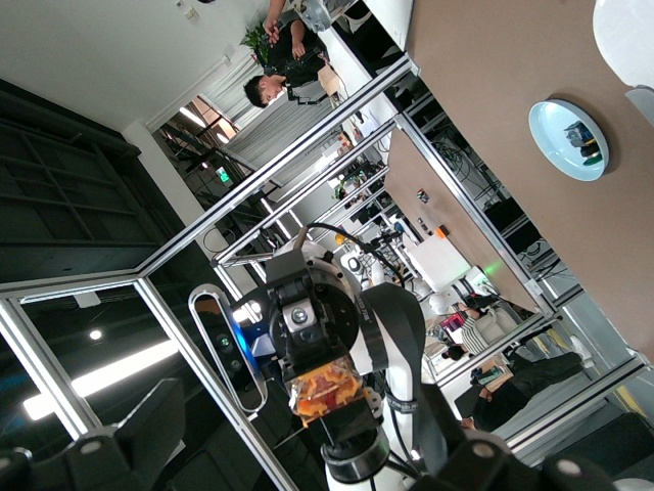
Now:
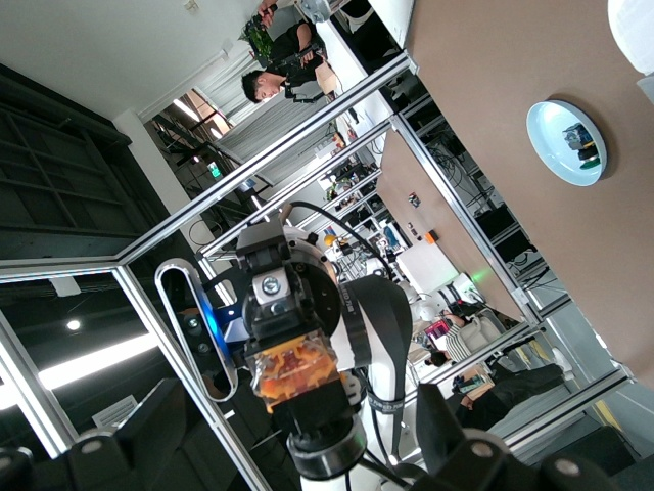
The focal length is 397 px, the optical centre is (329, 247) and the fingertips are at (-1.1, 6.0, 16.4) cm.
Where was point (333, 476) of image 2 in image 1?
[363, 479]
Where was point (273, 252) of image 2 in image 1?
[298, 284]
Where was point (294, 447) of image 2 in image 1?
[328, 455]
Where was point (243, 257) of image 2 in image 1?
[272, 289]
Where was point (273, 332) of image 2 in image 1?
[305, 360]
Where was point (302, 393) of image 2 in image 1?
[333, 410]
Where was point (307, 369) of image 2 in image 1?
[336, 390]
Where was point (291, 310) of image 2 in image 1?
[319, 339]
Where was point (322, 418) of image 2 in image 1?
[351, 431]
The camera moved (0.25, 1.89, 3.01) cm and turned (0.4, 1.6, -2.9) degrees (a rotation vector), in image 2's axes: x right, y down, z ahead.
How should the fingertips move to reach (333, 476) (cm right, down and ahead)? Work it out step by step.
Same point in image 1: (363, 479)
Lens distortion: small
Corrected for the turn = (363, 479) rotated by (-0.4, -1.6, 2.9) degrees = (340, 484)
Shift in y = 484 - 476 = 8 px, too small to triangulate
Estimated depth ≈ 16.7 cm
Right of the camera = (x - centre x) * depth / focal length = (333 - 329) * 16.7 / 397 = 0.2 cm
Down from the camera = (y - centre y) * depth / focal length = (476 - 247) * 16.7 / 397 = 9.6 cm
From the fingertips = (right, down, depth) - fingertips = (0.2, 9.6, 16.7) - (-1.1, 6.0, 16.4) = (1.3, 3.6, 0.3) cm
Between the fingers? no
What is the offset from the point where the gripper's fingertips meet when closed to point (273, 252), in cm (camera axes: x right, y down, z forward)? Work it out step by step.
Same point in image 1: (298, 284)
Lens distortion: small
Corrected for the turn = (298, 284) rotated by (-0.4, -1.6, 2.9) degrees = (285, 285)
Shift in y = 285 - 252 = 33 px
Pixels from centre = 285 - 247 = 38 px
Depth = (focal length * move down - pixels from centre * move ahead) / shift = (397 * 1.89 - 38 * 3.01) / 33 = (750.33 - 114.38) / 33 = 635.95 / 33 = 19.3 cm
Right of the camera = (x - centre x) * depth / focal length = (273 - 329) * 19.3 / 397 = -2.7 cm
Down from the camera = (y - centre y) * depth / focal length = (252 - 247) * 19.3 / 397 = 0.2 cm
From the fingertips = (right, down, depth) - fingertips = (-2.7, 0.2, 19.3) - (-1.1, 6.0, 16.4) = (-1.6, -5.8, 2.9) cm
Between the fingers? no
